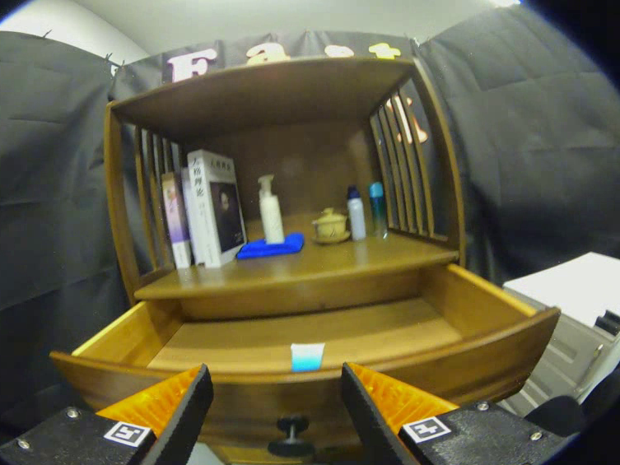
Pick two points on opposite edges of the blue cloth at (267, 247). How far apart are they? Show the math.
Physical size ≈ 14.9 cm
Opposite edges: (236, 254), (303, 240)
Size in pixels = √((303 - 236)² + (254 - 240)²) = 68 px
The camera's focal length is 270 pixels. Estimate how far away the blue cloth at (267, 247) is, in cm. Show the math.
Distance from the camera = focal length · physical size / size in pixels = 270 · 14.9 / 68 = 59.2 cm
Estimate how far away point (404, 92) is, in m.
0.387
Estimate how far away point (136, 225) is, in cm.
94.6
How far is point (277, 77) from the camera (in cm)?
36.4
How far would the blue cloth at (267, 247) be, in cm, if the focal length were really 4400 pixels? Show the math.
Distance from the camera = focal length · physical size / size in pixels = 4400 · 14.9 / 68 = 964.1 cm
